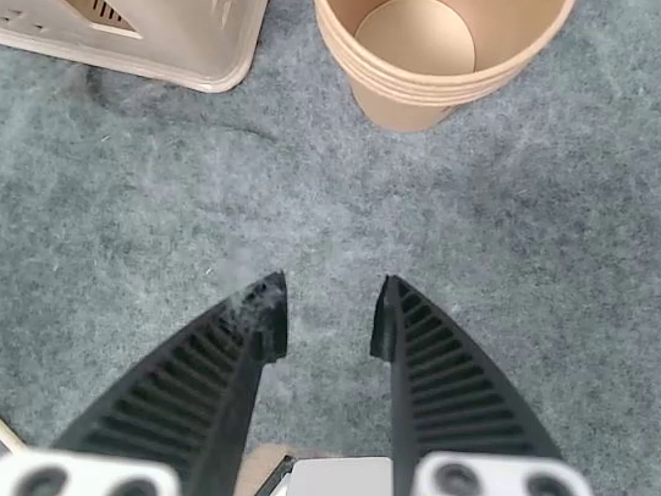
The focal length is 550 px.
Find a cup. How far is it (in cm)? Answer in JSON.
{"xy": [439, 1], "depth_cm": 25.1}
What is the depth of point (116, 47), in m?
0.242
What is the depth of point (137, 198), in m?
0.261
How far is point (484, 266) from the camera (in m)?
0.245
